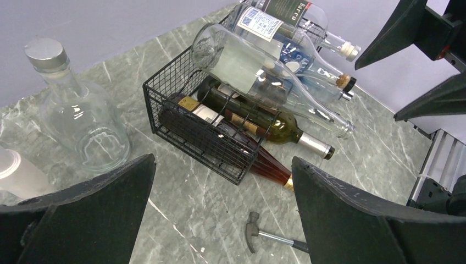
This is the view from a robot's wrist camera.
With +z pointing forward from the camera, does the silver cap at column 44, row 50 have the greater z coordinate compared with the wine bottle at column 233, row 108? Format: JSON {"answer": "no"}
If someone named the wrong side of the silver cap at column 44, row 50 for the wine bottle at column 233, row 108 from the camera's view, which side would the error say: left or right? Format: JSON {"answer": "left"}
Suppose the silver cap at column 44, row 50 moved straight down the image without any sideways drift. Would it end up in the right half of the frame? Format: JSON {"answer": "no"}
